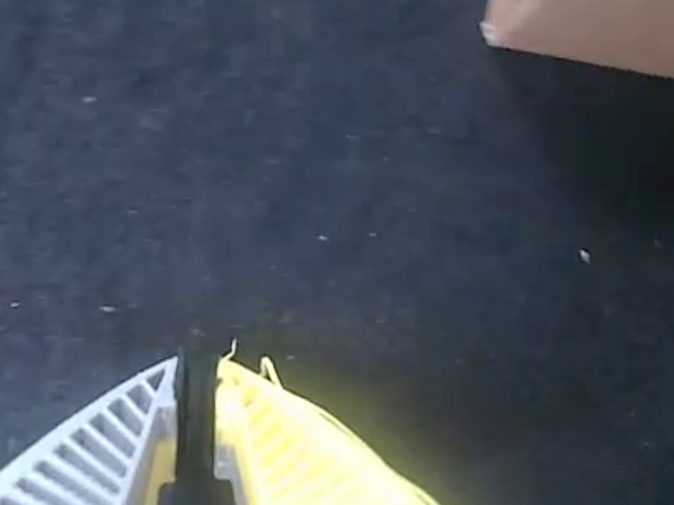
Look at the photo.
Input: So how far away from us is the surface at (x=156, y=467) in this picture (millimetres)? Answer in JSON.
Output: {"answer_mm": 106}
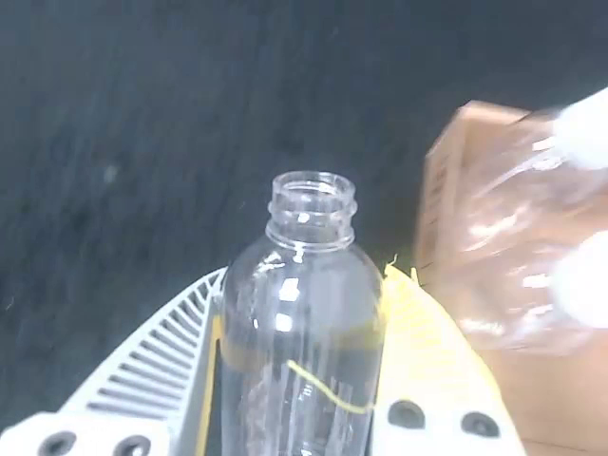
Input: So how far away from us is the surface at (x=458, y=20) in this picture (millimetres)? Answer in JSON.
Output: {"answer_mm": 274}
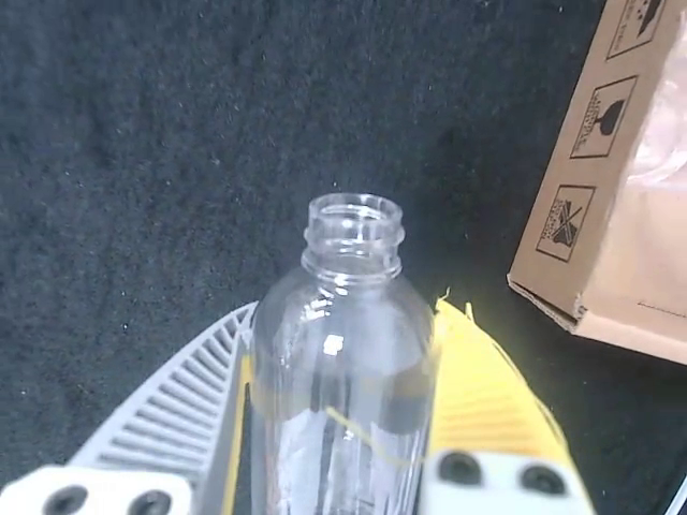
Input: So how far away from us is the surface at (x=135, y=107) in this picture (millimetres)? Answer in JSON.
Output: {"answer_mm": 167}
